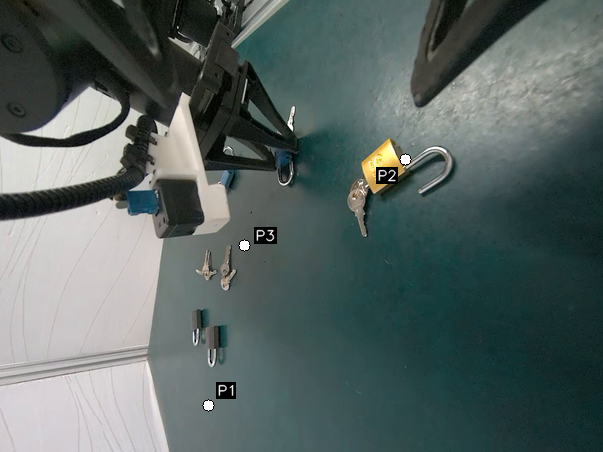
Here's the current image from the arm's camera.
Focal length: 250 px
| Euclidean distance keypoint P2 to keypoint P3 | 22.4 cm |
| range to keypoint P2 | 16.5 cm |
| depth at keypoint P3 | 32.7 cm |
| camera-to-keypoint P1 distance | 35.6 cm |
